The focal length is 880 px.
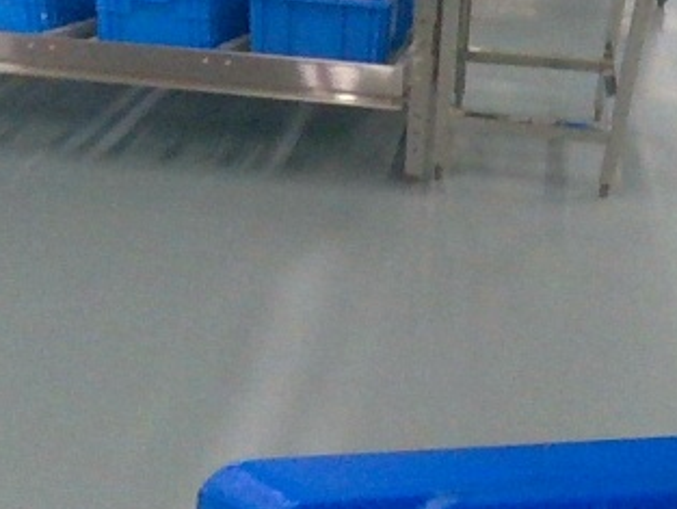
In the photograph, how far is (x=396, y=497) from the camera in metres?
0.061

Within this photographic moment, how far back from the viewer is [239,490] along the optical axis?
0.216ft

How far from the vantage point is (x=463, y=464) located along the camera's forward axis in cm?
6.4

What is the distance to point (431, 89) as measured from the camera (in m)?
2.418

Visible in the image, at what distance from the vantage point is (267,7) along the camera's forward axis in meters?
2.205

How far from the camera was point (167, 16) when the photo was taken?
7.542 ft

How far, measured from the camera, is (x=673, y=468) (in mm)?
62
